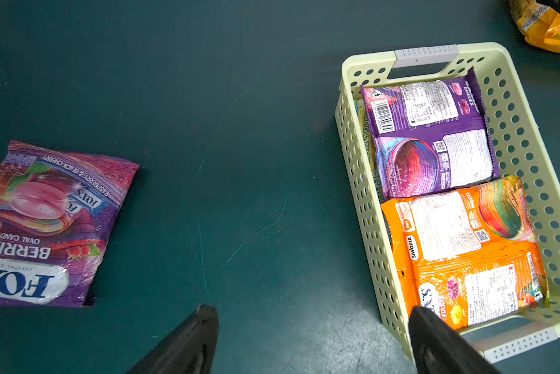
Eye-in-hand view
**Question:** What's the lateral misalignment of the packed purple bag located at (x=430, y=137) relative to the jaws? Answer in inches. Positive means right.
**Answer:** 5.1

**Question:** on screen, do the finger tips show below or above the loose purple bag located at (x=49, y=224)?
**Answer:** below

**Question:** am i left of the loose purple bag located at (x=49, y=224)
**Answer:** no

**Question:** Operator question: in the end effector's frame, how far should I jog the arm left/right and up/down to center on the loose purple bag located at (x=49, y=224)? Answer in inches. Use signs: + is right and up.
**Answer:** -10.3, -1.5

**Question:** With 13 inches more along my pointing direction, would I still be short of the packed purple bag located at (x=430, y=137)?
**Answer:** no

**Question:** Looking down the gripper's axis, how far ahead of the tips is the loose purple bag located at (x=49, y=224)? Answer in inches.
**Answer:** 4.7

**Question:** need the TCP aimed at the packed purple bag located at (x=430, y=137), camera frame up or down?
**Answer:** up

